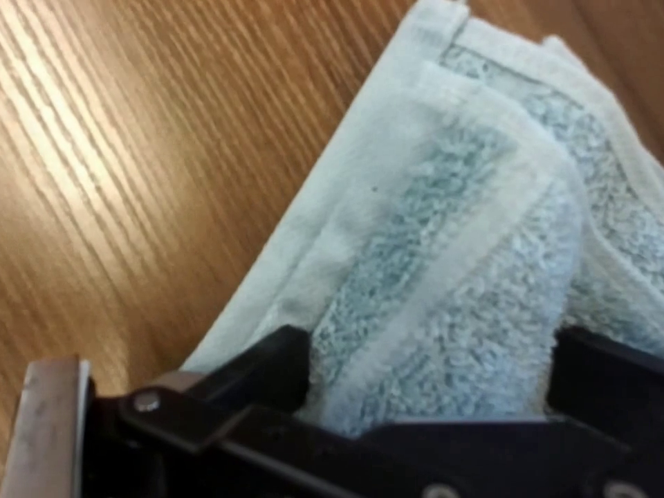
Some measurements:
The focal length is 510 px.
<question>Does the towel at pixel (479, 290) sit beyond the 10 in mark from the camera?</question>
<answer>no</answer>
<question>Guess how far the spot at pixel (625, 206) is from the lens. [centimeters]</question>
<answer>approx. 14.0 cm</answer>
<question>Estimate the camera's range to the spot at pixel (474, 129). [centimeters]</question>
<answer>approx. 13.4 cm</answer>
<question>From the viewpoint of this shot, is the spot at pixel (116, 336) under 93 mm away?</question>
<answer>no</answer>
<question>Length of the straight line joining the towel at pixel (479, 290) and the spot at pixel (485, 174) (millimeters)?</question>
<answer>approx. 30 mm</answer>
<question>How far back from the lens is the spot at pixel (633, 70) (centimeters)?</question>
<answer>approx. 14.5 cm</answer>
